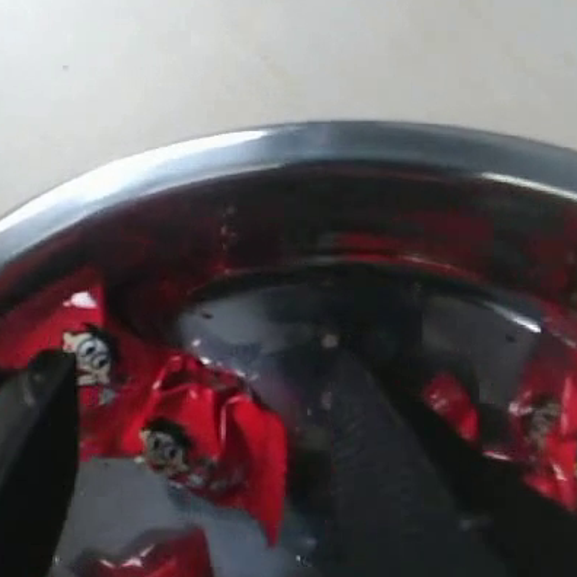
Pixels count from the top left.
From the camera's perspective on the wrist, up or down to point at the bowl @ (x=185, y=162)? up
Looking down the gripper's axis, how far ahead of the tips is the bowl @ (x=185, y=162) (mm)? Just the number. 13
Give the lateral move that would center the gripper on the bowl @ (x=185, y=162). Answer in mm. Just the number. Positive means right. -4
